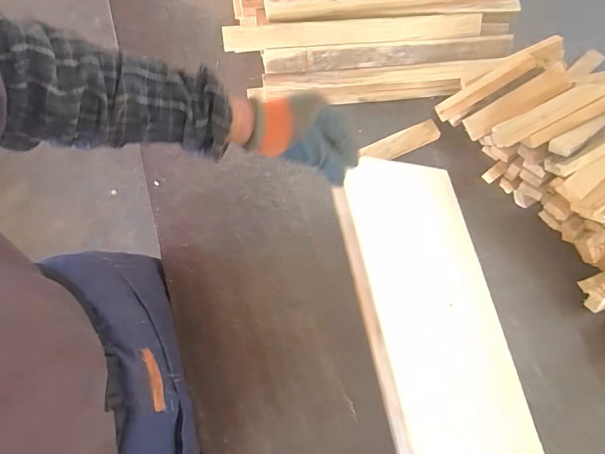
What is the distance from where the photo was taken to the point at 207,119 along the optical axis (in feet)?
1.267

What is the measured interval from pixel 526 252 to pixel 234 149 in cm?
50.9

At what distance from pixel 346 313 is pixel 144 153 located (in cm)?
44.1

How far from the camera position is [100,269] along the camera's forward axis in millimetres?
430

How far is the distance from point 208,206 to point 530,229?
0.529m

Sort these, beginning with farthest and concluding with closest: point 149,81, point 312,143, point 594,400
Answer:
point 594,400 → point 312,143 → point 149,81

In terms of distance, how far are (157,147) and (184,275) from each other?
0.779ft

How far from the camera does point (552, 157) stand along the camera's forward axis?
0.554 metres

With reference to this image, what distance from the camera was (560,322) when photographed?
57.3 cm

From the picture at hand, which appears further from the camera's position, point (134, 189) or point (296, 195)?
point (134, 189)

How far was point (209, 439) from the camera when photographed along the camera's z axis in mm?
524

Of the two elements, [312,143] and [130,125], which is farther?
[312,143]

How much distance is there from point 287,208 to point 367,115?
0.227m

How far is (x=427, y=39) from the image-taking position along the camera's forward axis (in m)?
0.656

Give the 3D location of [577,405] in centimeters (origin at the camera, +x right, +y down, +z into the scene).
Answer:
(39.6, 25.6, 54.3)

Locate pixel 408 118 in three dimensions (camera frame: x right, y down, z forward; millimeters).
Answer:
(188, -192, 669)

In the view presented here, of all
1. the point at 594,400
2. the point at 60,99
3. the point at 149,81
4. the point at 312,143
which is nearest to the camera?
the point at 60,99

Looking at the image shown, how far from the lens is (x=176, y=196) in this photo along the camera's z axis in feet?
2.084

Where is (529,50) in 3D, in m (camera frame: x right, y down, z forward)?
(0.367, -0.286, 0.610)

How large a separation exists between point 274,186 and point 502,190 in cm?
38.6

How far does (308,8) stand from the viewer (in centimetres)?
61.8

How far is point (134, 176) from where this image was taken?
1.487 meters

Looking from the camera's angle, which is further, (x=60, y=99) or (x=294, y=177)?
(x=294, y=177)
